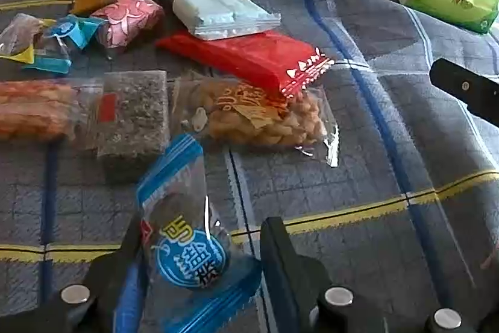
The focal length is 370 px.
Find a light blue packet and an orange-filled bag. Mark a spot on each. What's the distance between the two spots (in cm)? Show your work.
Light blue packet: pixel (222, 10), depth: about 24.6 cm
Orange-filled bag: pixel (14, 110), depth: about 19.5 cm
Gap in the image plane: about 14.1 cm
Depth gap = 24.6 - 19.5 = 5.1 cm
Distance = sqrt(gap in the image plane^2 + depth gap^2) = sqrt(14.1^2 + 5.1^2) = 15.0 cm
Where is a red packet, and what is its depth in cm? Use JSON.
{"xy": [249, 58], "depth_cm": 22.3}
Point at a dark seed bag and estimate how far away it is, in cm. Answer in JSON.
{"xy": [132, 113], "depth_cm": 19.1}
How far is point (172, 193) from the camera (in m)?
0.10
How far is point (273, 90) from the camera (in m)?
0.21
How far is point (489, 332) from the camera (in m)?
0.14
